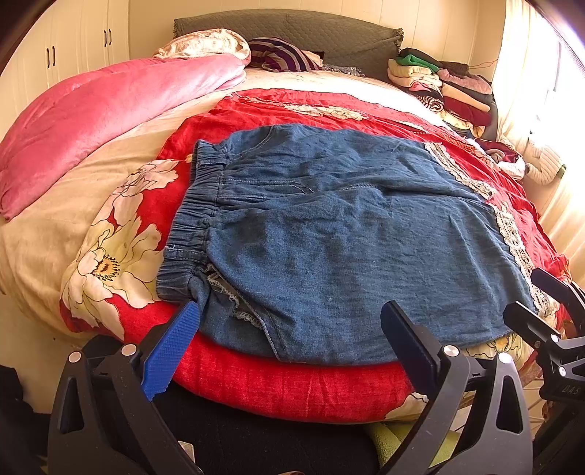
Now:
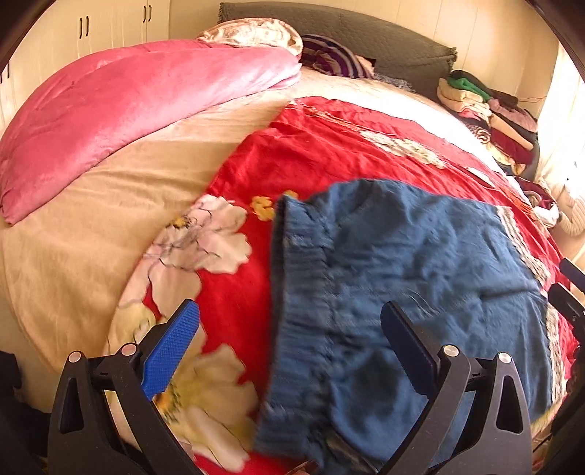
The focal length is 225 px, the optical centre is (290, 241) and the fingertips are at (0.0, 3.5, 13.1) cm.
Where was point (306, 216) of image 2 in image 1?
[212, 149]
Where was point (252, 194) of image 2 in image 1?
[187, 154]
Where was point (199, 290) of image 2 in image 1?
[142, 200]
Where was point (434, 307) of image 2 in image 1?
[318, 191]
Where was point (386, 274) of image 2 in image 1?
[268, 171]
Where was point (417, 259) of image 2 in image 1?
[304, 164]
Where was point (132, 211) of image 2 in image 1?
[105, 181]
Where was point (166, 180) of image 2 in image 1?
[130, 159]
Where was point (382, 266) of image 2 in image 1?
[264, 166]
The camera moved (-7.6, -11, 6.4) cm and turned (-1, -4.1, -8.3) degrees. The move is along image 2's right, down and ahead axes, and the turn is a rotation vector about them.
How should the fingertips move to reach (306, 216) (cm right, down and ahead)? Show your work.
Same point in image 1: (212, 149)
Lens distortion: too large to triangulate
Estimated depth ≈ 19.3 cm
Right of the camera = (x - centre x) · depth / focal length = (306 - 290) · 19.3 / 225 = 1.4 cm
Down from the camera = (y - centre y) · depth / focal length = (216 - 241) · 19.3 / 225 = -2.1 cm
From the fingertips = (right, down, depth) - fingertips = (1.4, -2.1, 19.3) - (0.0, 3.5, 13.1) = (1.4, -5.6, 6.2) cm
Between the fingers? no
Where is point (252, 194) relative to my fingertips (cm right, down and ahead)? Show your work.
Same point in image 1: (187, 154)
Lens distortion: too large to triangulate
Estimated depth ≈ 25.3 cm
Right of the camera = (x - centre x) · depth / focal length = (252 - 290) · 25.3 / 225 = -4.3 cm
Down from the camera = (y - centre y) · depth / focal length = (194 - 241) · 25.3 / 225 = -5.3 cm
From the fingertips = (right, down, depth) - fingertips = (-4.3, -5.3, 25.3) - (0.0, 3.5, 13.1) = (-4.3, -8.8, 12.2) cm
Between the fingers? no
